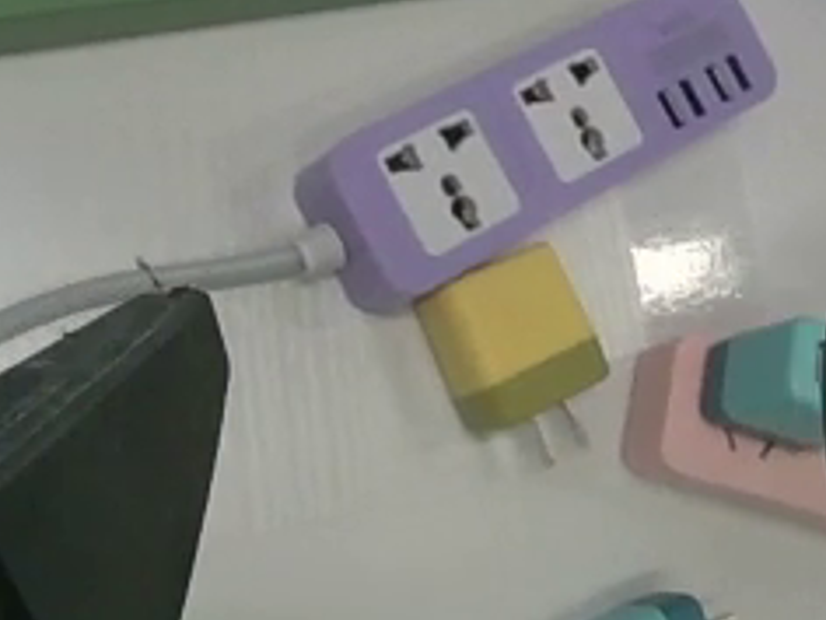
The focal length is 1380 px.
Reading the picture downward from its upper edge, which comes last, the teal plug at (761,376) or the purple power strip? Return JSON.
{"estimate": "the teal plug"}

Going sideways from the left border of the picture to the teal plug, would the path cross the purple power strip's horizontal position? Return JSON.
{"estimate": "yes"}

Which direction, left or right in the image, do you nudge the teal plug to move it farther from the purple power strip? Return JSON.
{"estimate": "right"}

